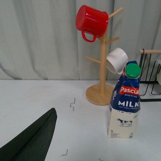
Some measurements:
how far do the fingers have to go forward to get to the milk at (x=124, y=99)
A) 54.3 cm B) 15.6 cm C) 29.1 cm D) 101.4 cm
=> B
Work out how far left or right the milk at (x=124, y=99) is from the claw.
A) right by 5.0 cm B) left by 5.0 cm
=> A
